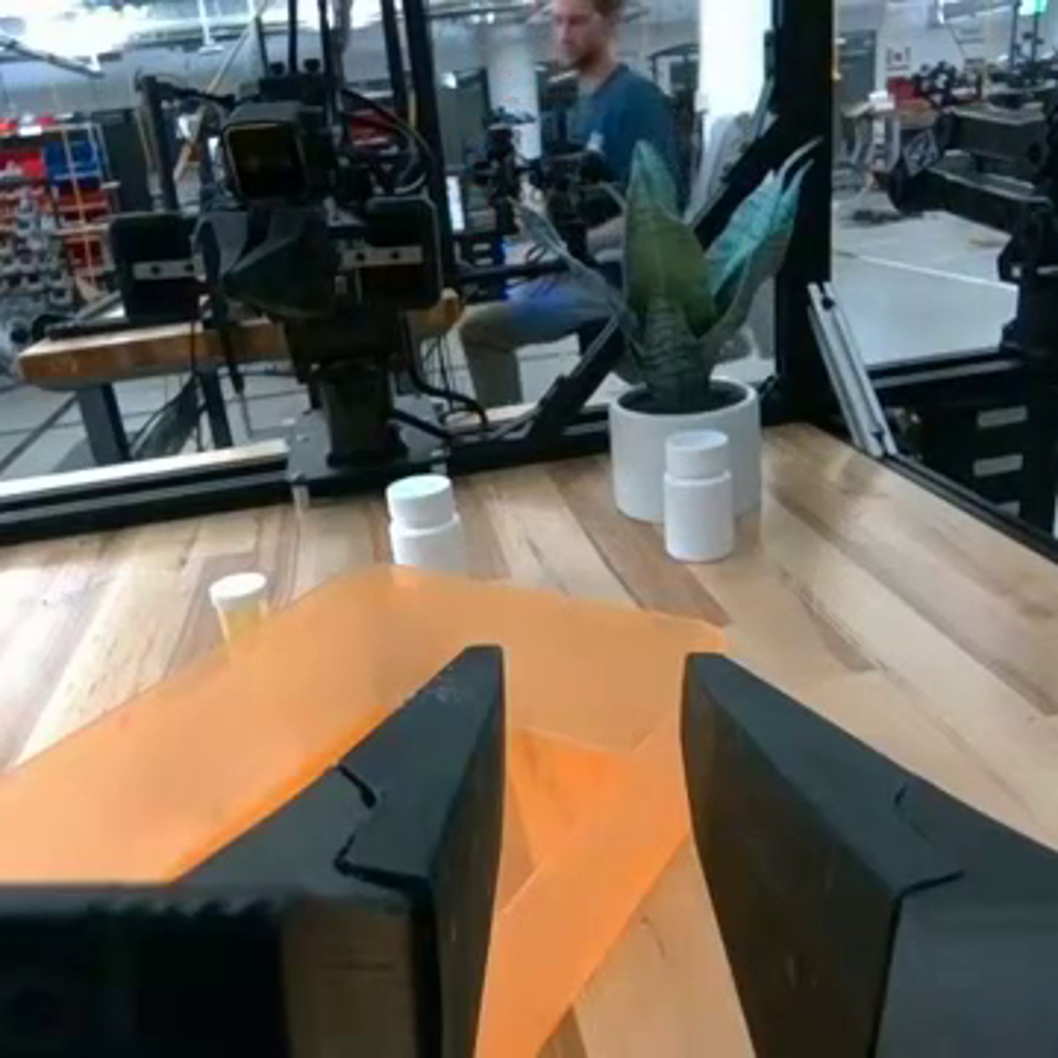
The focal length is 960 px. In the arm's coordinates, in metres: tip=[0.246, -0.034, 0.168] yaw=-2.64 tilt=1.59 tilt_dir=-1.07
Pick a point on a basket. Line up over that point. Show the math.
Basket: pixel (307, 733)
Where the gripper would land: below the image
Gap right in the image ~ -0.128 m
Gap up in the image ~ 0.286 m
Image right, in the arm's axes = (cos(yaw), sin(yaw)) = (cos(-2.64), sin(-2.64)) = (-0.877, -0.481)
Image up, in the arm's axes = (-sin(yaw), cos(yaw)) = (0.481, -0.877)
Move = gap right * image right + gap up * image up = -0.128 * (-0.877, -0.481) + 0.286 * (0.481, -0.877) = (0.250, -0.189) m
New position = tip + move = (0.246, -0.034) + (0.250, -0.189) = (0.496, -0.223) m
Length of the move = sqrt(0.250**2 + (-0.189)**2) = 0.313 m
Already lined up (within 0.02 m)? 0.313 >= 0.02, so no
